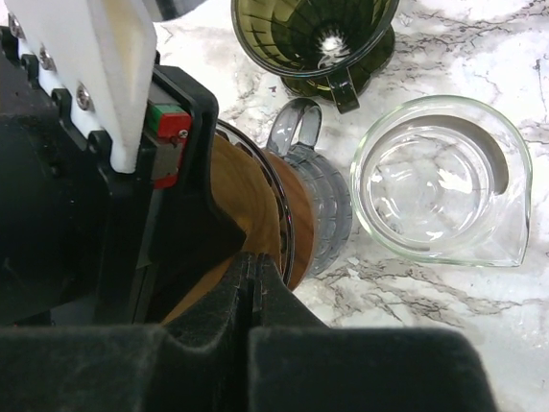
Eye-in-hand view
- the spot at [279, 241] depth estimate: 0.139 metres
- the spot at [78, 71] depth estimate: 0.077 metres
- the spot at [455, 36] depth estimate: 0.281 metres
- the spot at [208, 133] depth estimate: 0.097 metres
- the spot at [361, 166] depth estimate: 0.185 metres
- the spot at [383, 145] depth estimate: 0.191 metres
